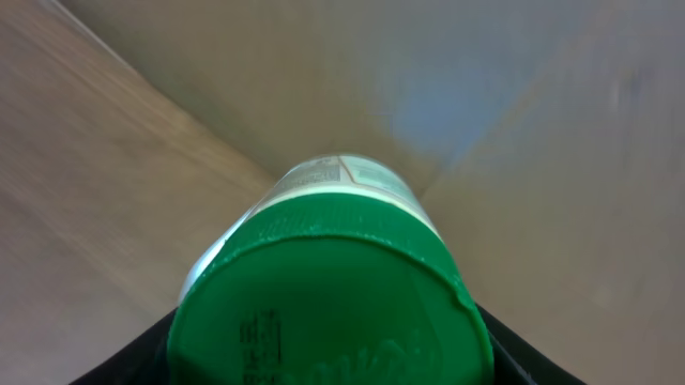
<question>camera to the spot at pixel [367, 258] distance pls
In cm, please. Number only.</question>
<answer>6.2</answer>
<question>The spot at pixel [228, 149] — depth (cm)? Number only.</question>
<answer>35.7</answer>
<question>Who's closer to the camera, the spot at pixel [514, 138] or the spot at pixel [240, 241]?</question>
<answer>spot at pixel [240, 241]</answer>
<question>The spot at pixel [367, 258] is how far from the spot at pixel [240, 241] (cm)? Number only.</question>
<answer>2.4</answer>
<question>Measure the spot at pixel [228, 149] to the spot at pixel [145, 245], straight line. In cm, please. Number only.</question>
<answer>12.9</answer>
